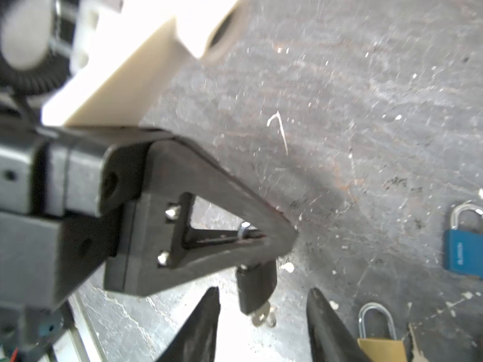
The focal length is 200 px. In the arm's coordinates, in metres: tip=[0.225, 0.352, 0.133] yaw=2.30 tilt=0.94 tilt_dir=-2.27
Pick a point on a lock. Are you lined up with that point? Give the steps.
Lock: at (382, 350)
Going straight down, the gripper lands at: (270, 294)
Offset right in the picture ~ 0.079 m
Offset up in the picture ~ -0.039 m
Picture right, in the arm's axes = (cos(yaw), sin(yaw)) = (cos(2.30), sin(2.30)) = (-0.666, 0.746)
Picture up, in the arm's axes = (-sin(yaw), cos(yaw)) = (-0.746, -0.666)
Move = offset right * picture right + offset up * picture up = 0.079 * (-0.666, 0.746) + (-0.039) * (-0.746, -0.666) = (-0.024, 0.085) m
Target = tip + move = (0.225, 0.352) + (-0.024, 0.085) = (0.201, 0.437) m
Length of the move = sqrt((-0.024)**2 + 0.085**2) = 0.088 m
Lined up (within 0.02 m)? 0.088 >= 0.02, so no
